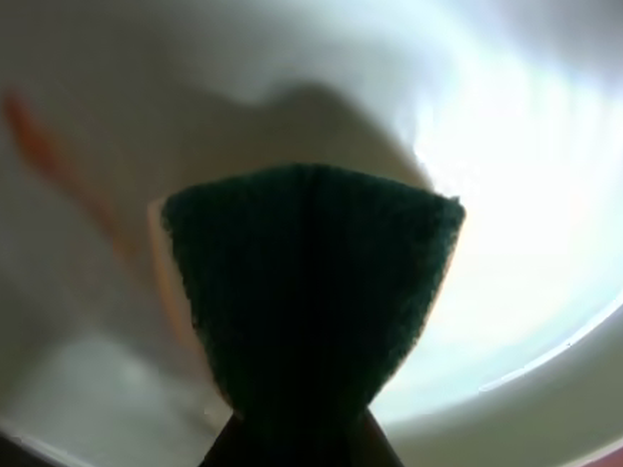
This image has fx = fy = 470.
**Checking: how far is the surface at [487, 434] from my camera right now?**
4.6 inches.

**Give me the range from the camera to the sponge at [310, 280].**
2.9 inches.

**Say the depth of the surface at [116, 442].**
4.1 inches.

**Depth of the surface at [379, 109] from the viewer?**
3.9 inches.

**Say the depth of the surface at [620, 17].**
3.7 inches.

**Can you tell how far the surface at [622, 340] is from the camera?**
4.4 inches.

**What's the spatial distance between the surface at [620, 17] and the sponge at [310, 280]?**
3.3 inches.

**Find the distance between the surface at [513, 452] and the camera.**
4.5 inches.

